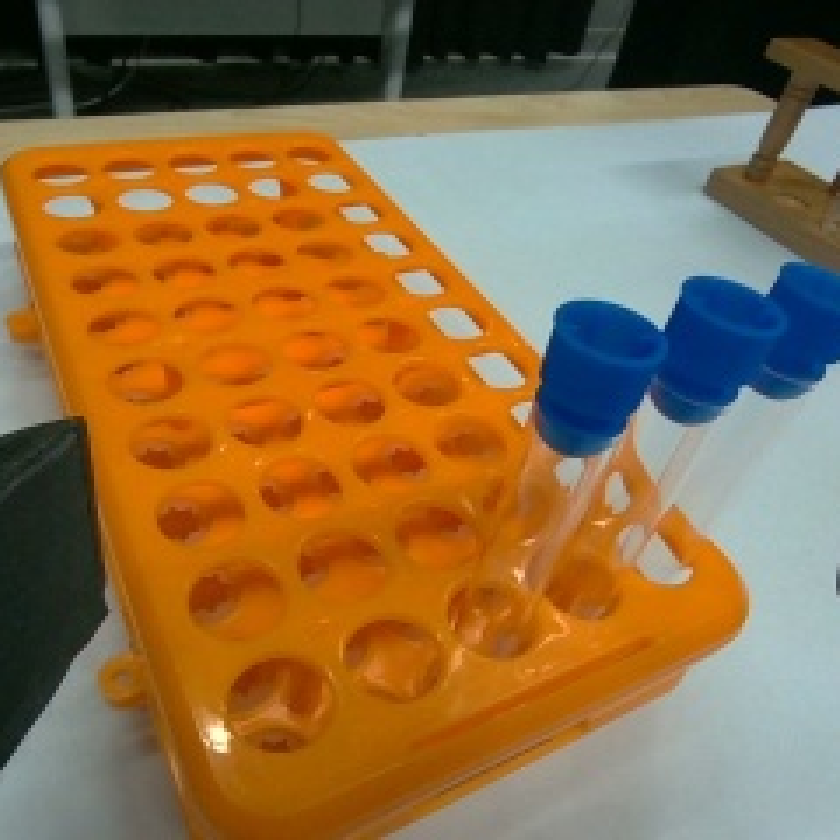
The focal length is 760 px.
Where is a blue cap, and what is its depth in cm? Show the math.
Location: (607, 344)
Endpoints: (553, 449), (623, 308)
Size in pixels = sqrt((623 - 553)**2 + (449 - 308)**2) = 157 px
True size ~ 2.3 cm
Depth = focal length * true size / size in pixels = 760 * 2.3 / 157 = 11.1 cm
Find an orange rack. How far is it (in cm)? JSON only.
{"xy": [292, 372], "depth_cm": 19.9}
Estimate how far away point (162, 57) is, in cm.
200.6
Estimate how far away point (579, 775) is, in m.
0.181
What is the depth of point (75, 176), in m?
0.265
